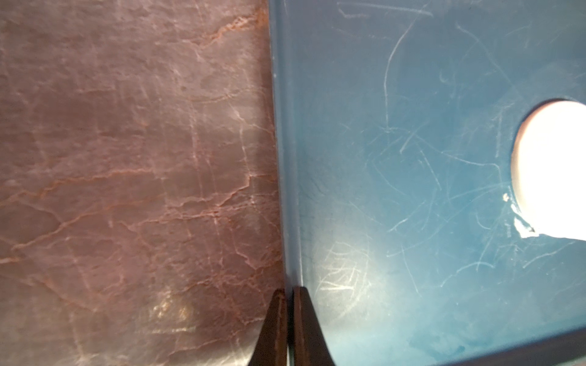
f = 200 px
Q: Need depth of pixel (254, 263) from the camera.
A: 3.9 inches
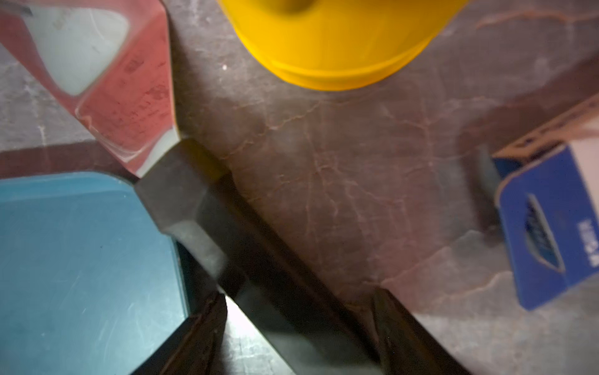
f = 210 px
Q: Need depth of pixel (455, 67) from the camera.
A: 3.2 inches
